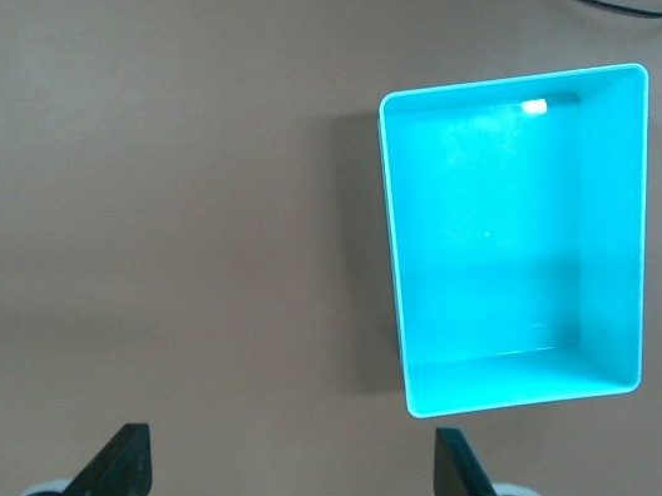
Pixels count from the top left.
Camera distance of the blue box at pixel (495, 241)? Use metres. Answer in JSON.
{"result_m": 0.559}
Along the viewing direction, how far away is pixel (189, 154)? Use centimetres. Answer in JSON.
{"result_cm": 53.6}
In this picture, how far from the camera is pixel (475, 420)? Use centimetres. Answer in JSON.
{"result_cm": 60.4}
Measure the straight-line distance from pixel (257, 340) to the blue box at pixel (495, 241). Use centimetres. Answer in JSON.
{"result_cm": 30.2}
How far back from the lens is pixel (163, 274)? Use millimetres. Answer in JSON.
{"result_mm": 560}
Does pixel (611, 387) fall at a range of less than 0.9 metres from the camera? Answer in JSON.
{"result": true}
